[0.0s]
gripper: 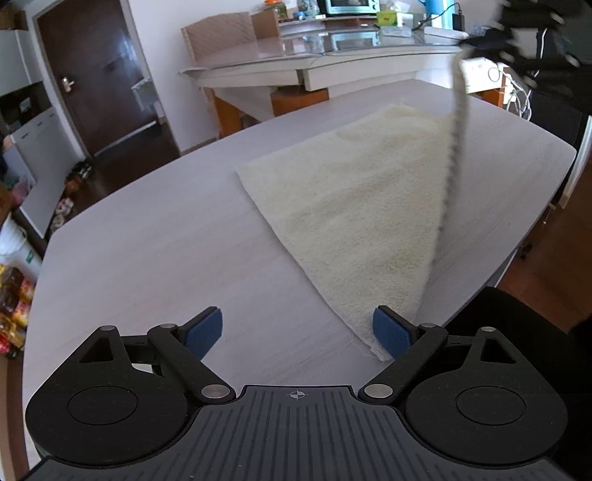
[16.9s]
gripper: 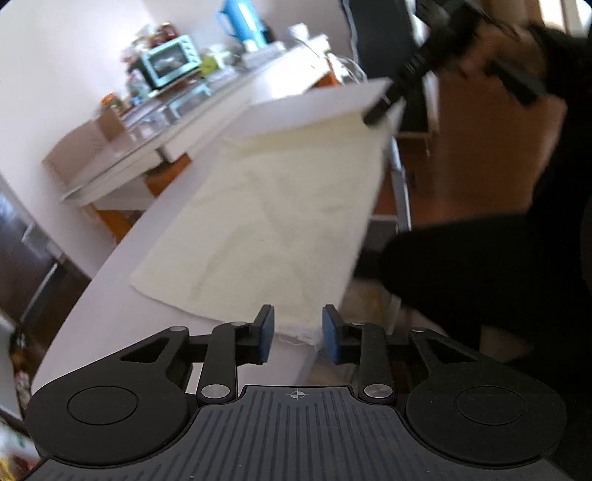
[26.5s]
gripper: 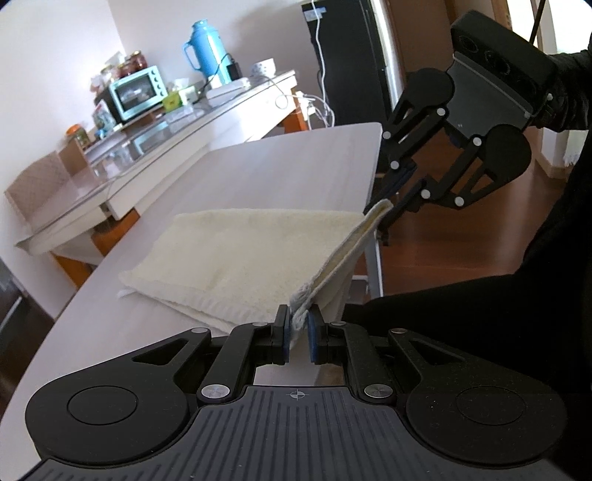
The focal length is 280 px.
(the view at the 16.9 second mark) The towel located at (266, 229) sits 0.266 meters from the camera.
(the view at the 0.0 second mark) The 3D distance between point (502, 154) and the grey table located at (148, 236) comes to 0.425 meters.
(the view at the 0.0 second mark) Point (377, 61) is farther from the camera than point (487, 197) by 0.212 meters.
